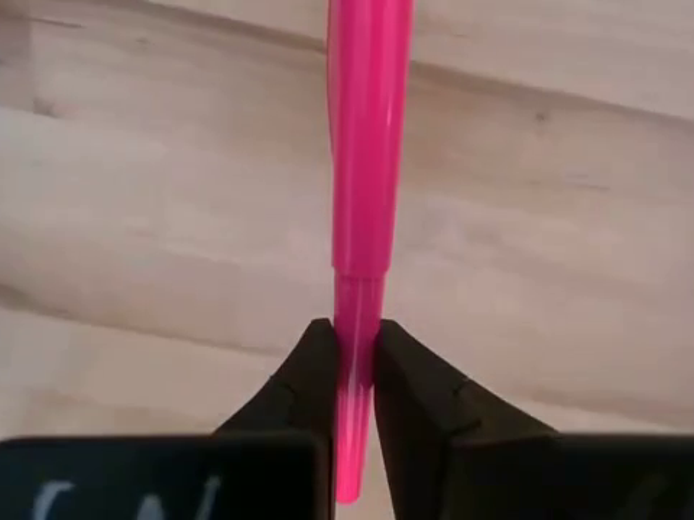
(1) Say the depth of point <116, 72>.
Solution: 17.7 cm
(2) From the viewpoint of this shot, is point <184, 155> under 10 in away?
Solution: Yep
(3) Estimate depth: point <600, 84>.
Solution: 18.2 cm
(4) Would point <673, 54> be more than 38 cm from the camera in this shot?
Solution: Nope
